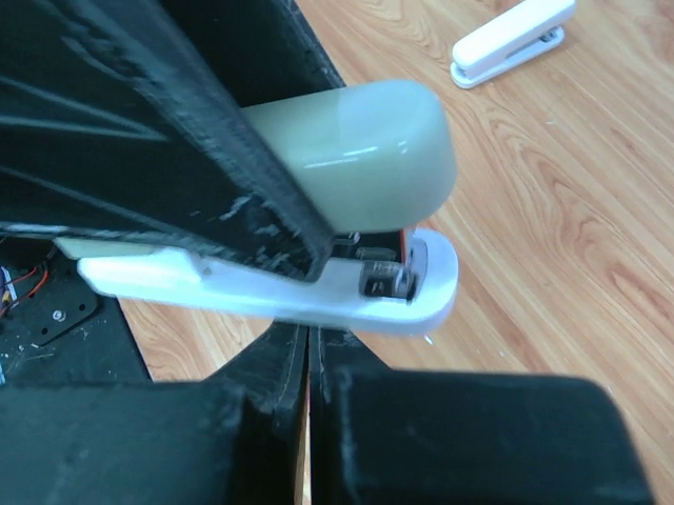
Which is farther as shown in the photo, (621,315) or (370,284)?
(621,315)

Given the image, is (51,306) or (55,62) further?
(51,306)

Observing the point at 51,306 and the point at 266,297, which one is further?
the point at 51,306

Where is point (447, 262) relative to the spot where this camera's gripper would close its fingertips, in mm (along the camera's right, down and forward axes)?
(39, -15, -51)

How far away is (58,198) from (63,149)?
0.013 meters

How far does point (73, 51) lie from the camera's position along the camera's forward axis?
56 mm

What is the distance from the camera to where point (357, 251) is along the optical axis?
0.324ft

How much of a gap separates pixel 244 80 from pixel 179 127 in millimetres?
38

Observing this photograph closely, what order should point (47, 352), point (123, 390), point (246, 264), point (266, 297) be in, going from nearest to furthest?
point (123, 390)
point (246, 264)
point (266, 297)
point (47, 352)

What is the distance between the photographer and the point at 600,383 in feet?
1.091

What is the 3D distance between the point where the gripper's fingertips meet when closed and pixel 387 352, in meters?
0.224

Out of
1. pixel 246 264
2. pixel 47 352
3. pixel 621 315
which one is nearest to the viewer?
pixel 246 264

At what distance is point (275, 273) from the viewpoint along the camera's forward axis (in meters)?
0.083

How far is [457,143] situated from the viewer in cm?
40.7

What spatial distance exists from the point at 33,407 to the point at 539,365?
0.361 metres

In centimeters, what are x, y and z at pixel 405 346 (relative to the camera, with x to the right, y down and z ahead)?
(5.3, 7.3, 35.7)

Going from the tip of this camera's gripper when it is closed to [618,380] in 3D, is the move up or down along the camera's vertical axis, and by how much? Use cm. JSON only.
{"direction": "down", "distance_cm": 7.4}

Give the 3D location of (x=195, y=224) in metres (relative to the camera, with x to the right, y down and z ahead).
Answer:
(-0.025, -0.005, 0.077)

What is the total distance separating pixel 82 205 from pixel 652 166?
42.9cm

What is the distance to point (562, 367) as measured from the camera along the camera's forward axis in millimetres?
339

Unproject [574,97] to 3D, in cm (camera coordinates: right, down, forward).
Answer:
(20.8, -13.7, 40.8)

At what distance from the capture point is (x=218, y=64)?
0.093 meters

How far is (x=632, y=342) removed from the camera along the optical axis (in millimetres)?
339

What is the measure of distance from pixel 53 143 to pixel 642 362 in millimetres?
386

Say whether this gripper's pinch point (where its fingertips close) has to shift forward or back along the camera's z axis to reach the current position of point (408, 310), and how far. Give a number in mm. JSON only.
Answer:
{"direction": "back", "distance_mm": 55}

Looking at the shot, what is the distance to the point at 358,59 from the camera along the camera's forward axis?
450 mm

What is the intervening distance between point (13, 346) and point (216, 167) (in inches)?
17.23
